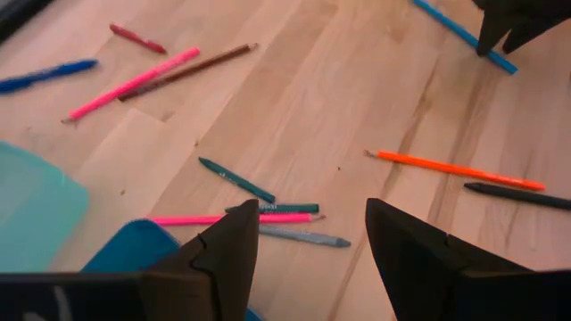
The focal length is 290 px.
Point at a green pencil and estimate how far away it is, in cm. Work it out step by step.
Position in the image: (212, 166)
Edges: (199, 159), (274, 200)
Span in pixels = sqrt((274 - 199)^2 + (200 - 159)^2) = 85 px
Physical span ≈ 8.8 cm
Distance = focal length * physical span / span in pixels = 290 * 8.8 / 85 = 30.0 cm
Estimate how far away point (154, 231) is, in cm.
20.9
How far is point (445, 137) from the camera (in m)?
0.300
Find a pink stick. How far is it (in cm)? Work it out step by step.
Position in the image: (76, 114)
Edges: (70, 117), (198, 49)
Span in pixels = sqrt((198 - 70)^2 + (117 - 49)^2) = 145 px
Physical span ≈ 16.1 cm
Distance = focal length * physical span / span in pixels = 290 * 16.1 / 145 = 32.2 cm
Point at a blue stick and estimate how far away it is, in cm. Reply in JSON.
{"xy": [494, 57], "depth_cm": 33.6}
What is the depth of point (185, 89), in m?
0.329
